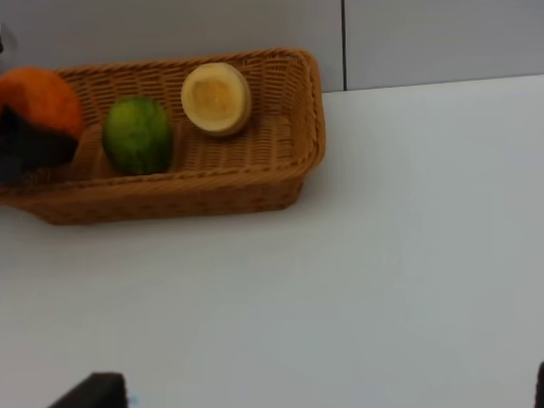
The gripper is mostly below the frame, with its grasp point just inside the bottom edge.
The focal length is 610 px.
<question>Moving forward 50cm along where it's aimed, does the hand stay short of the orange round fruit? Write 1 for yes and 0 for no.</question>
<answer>0</answer>
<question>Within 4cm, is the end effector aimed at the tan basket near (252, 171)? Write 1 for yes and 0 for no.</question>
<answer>0</answer>
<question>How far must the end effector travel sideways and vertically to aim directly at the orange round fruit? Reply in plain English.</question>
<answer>That's 21.3cm to the left and 0.1cm up.</answer>
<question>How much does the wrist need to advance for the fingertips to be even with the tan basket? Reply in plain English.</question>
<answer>Something like 37.4cm.</answer>
